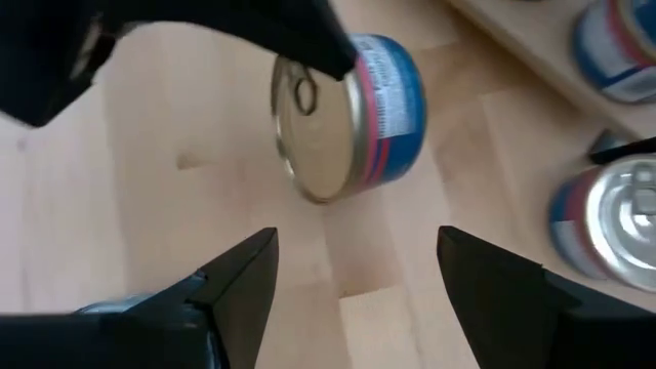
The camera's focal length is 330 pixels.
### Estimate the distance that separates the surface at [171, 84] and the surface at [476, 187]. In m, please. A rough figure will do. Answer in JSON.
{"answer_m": 0.24}

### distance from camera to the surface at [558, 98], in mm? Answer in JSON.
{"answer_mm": 259}

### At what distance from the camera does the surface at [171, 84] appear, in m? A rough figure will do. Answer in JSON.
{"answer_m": 0.26}

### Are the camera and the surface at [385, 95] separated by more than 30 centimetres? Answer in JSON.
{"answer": false}

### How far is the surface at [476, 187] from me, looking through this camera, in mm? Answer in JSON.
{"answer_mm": 246}

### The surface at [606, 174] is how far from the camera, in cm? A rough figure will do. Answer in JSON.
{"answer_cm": 21}

